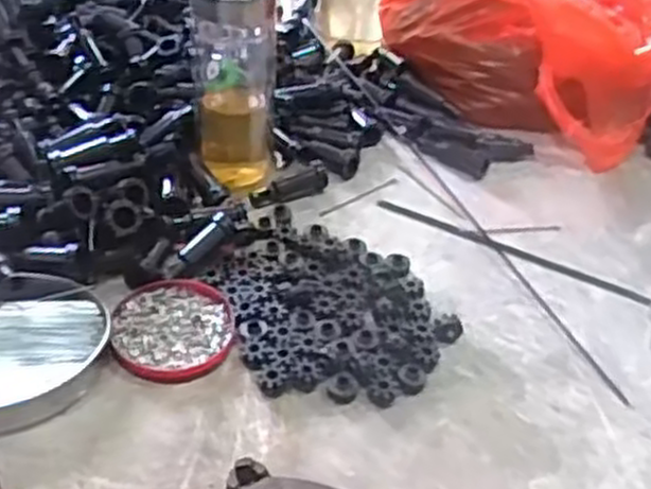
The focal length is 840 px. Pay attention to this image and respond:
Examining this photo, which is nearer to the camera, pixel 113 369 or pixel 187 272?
pixel 113 369

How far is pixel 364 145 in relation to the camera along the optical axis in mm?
751

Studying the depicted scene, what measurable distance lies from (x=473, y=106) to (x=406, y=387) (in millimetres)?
335

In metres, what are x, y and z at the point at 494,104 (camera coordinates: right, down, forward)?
(0.153, -0.127, 0.765)

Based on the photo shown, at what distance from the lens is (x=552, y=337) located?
0.585m

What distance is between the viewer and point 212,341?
0.553 m

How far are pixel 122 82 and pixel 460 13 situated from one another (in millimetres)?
318

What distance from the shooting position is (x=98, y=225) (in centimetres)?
58.1

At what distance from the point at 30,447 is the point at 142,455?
0.066 meters

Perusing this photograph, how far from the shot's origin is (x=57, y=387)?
19.76 inches

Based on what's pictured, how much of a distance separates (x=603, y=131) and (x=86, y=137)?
17.65 inches

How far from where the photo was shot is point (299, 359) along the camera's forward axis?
54.1 cm

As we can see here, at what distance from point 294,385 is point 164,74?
313 mm

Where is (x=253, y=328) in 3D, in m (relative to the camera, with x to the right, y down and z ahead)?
(-0.048, 0.055, 0.561)

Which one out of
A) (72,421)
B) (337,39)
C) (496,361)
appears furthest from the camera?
(337,39)

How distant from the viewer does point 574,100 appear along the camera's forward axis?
0.754 m

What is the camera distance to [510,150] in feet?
2.364

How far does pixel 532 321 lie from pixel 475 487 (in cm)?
14.7

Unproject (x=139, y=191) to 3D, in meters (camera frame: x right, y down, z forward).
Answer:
(-0.133, -0.038, 0.597)

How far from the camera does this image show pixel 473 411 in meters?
0.537

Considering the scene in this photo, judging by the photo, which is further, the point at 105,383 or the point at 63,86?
the point at 63,86

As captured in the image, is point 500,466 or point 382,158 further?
point 382,158

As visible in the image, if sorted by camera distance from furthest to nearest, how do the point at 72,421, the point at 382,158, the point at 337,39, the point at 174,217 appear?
the point at 337,39
the point at 382,158
the point at 174,217
the point at 72,421
